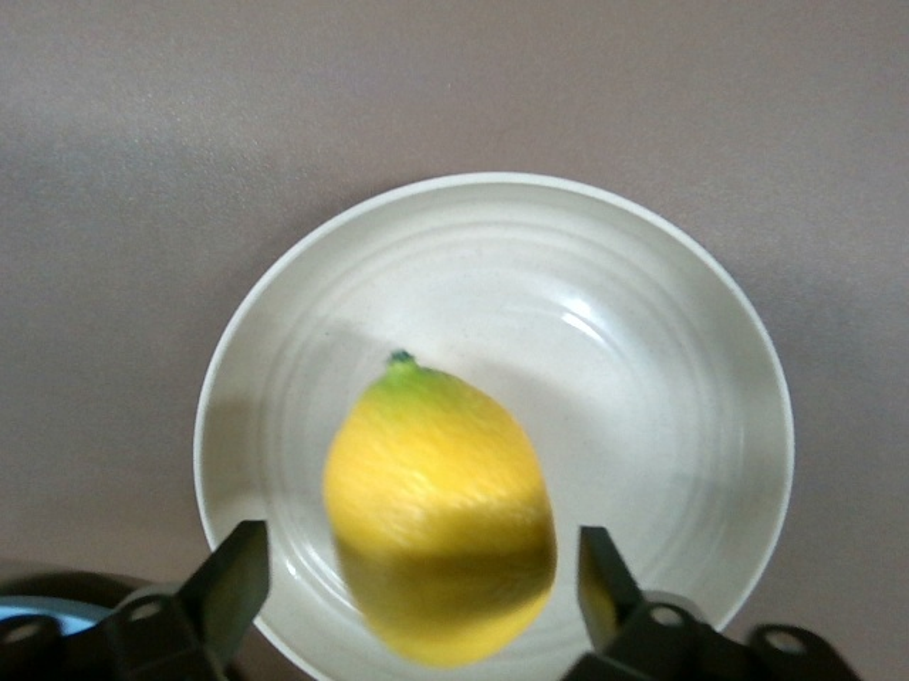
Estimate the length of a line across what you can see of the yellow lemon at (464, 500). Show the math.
Physical size ≈ 6.3 cm
Edges: (332, 534), (544, 481)
Size in pixels = √((544 − 332)² + (534 − 481)²) = 219 px
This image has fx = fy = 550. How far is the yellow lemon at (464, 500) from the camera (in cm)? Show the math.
Depth = focal length × physical size ÷ size in pixels = 550 × 6.3 ÷ 219 = 15.8 cm
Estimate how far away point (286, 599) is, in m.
0.198
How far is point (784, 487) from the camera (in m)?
0.183
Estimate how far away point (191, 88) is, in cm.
17.9
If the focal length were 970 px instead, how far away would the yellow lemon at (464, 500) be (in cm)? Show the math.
Depth = focal length × physical size ÷ size in pixels = 970 × 6.3 ÷ 219 = 27.9 cm
